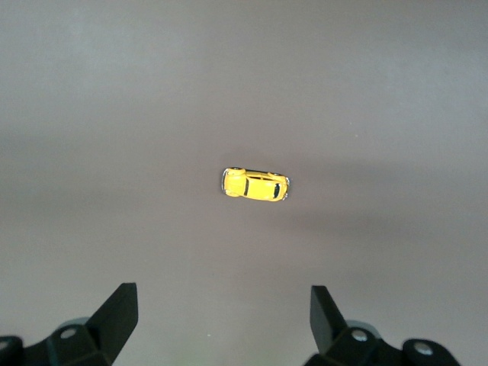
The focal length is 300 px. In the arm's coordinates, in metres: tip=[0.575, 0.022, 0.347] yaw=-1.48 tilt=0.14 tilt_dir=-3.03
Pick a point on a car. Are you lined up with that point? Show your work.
Car: pixel (256, 185)
Spot straight below the gripper: (236, 168)
Gap right in the image ≈ 0.032 m
Gap up in the image ≈ -0.024 m
Image right, in the arm's axes = (cos(yaw), sin(yaw)) = (cos(-1.48), sin(-1.48)) = (0.091, -0.996)
Image up, in the arm's axes = (-sin(yaw), cos(yaw)) = (0.996, 0.091)
Move = gap right × image right + gap up × image up = 0.032 × (0.091, -0.996) + (-0.024) × (0.996, 0.091) = (-0.021, -0.034) m
Target = tip + move = (0.575, 0.022) + (-0.021, -0.034) = (0.554, -0.012) m
Length of the move = √((-0.021)² + (-0.034)²) = 0.040 m
Lined up (within 0.02 m)? 0.040 ≥ 0.02, so no
